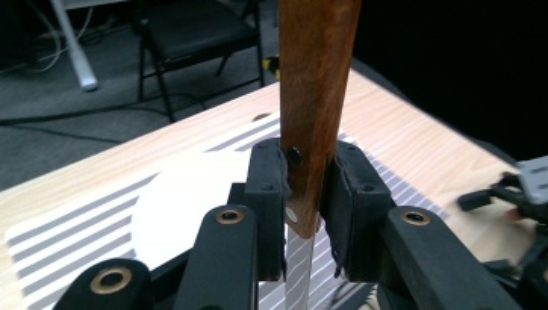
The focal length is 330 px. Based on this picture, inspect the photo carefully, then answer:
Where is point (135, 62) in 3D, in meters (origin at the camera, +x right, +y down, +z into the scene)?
(-0.756, -0.505, 1.790)

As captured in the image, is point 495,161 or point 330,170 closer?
point 330,170

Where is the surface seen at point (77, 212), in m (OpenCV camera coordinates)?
(-0.237, 0.069, 0.398)

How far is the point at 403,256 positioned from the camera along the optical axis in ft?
0.21

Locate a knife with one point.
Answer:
[312,121]

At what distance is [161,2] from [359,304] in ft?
4.56

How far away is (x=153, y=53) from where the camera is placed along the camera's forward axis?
110.7cm

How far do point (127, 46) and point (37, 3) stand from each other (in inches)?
19.25

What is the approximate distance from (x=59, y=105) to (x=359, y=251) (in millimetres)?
1772

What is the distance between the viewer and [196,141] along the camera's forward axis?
1.623 feet

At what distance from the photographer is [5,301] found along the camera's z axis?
32.4 cm

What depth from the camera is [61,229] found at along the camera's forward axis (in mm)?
382

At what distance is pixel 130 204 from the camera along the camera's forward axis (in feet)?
1.34

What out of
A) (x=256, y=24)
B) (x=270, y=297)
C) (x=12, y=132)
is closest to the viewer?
(x=270, y=297)

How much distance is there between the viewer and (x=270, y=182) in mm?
80

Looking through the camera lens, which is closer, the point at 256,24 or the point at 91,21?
the point at 256,24

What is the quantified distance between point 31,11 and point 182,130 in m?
1.88

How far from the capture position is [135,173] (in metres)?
0.45
